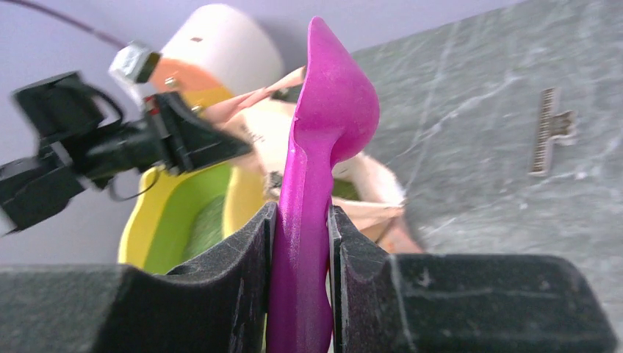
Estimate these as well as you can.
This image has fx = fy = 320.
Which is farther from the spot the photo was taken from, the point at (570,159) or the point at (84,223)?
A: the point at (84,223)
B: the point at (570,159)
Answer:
A
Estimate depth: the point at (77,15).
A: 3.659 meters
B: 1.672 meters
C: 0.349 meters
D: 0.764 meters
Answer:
D
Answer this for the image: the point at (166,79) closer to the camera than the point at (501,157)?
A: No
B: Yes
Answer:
A
